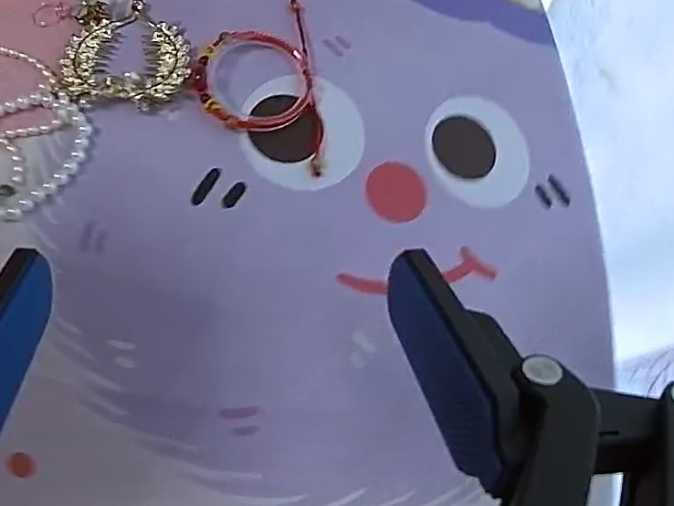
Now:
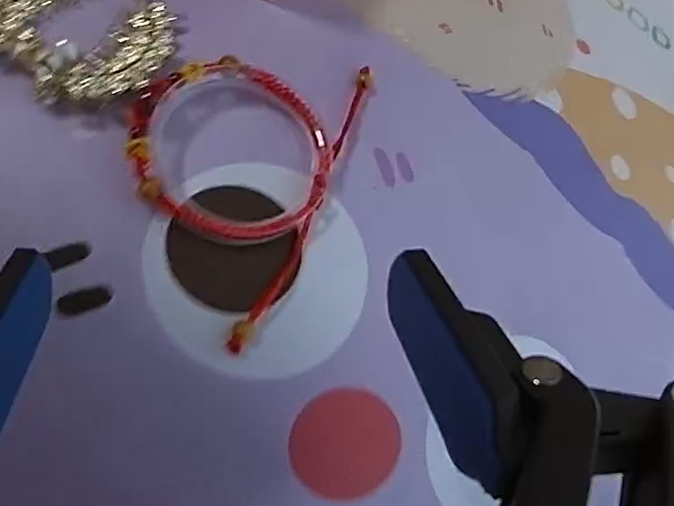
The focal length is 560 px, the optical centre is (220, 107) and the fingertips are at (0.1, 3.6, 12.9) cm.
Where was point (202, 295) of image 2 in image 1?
[285, 158]
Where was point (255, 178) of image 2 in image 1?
[274, 89]
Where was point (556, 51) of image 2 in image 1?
out of view
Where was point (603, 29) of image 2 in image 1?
out of view
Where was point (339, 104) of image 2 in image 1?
[292, 27]
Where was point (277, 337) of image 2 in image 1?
[333, 157]
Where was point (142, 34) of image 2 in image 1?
[165, 44]
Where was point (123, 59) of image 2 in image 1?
[166, 64]
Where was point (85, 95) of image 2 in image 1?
[166, 94]
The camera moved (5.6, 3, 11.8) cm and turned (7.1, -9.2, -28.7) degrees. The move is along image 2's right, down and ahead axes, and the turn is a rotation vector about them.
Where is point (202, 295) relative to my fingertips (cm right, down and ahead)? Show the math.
Match in image 1: (285, 158)
Lens distortion: small
Without the rotation = (285, 158) rotated by (-7.1, 9.2, 28.7) degrees = (325, 278)
Shift in x = 325 - 202 = 123 px
Pixels from centre = 325 - 220 = 105 px
Depth = (focal length * move right - pixels from centre * move ahead) / shift = (560 * 5.6 - 105 * 11.8) / 123 = (3136 - 1239) / 123 = 1897 / 123 = 15.4 cm
Right of the camera: about -0.5 cm
Down from the camera: about 5.4 cm
Offset = (right, down, depth) - fingertips = (-0.5, 5.4, 15.4) - (0.1, 3.6, 12.9) = (-0.6, 1.8, 2.5) cm
Is that point where the fingertips would close? no
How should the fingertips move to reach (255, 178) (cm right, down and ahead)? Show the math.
Match in image 1: (274, 89)
Lens distortion: small
Without the rotation = (274, 89) rotated by (-7.1, 9.2, 28.7) degrees = (349, 208)
Shift in x = 349 - 255 = 94 px
Pixels from centre = 349 - 220 = 129 px
Depth = (focal length * move right - pixels from centre * move ahead) / shift = (560 * 5.6 - 129 * 11.8) / 94 = (3136 - 1522.2) / 94 = 1613.8 / 94 = 17.2 cm
Right of the camera = (x - centre x) * depth / focal length = (255 - 220) * 17.2 / 560 = 1.1 cm
Down from the camera = (y - centre y) * depth / focal length = (178 - 107) * 17.2 / 560 = 2.2 cm
Offset = (right, down, depth) - fingertips = (1.1, 2.2, 17.2) - (0.1, 3.6, 12.9) = (1.0, -1.4, 4.3) cm
Is that point where the fingertips would close? no
